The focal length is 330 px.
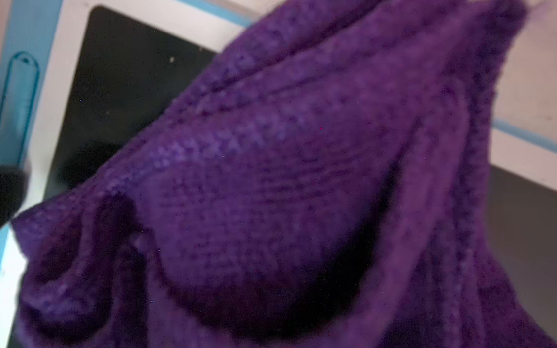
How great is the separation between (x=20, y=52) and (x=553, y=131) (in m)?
0.163

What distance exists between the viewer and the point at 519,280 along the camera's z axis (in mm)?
111

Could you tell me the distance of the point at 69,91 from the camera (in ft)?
0.317

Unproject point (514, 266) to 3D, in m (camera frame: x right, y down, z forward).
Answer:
(0.071, 0.025, 0.110)

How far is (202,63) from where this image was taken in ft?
0.305

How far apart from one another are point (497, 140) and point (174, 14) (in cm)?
10.2

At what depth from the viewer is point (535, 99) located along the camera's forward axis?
99mm

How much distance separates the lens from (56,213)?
0.079 meters

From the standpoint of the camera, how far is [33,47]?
9.4 cm

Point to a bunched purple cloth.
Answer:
(307,189)

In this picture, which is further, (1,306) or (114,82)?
(1,306)

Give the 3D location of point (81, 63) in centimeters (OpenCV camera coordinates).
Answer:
(-6.0, -3.2, 9.4)

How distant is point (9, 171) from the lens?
0.309 feet

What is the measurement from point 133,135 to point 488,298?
0.105 meters

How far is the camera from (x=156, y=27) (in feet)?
0.299

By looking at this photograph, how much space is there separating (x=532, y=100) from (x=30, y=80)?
15.2cm

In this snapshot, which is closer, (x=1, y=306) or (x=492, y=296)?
(x=492, y=296)

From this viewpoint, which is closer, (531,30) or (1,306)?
(531,30)
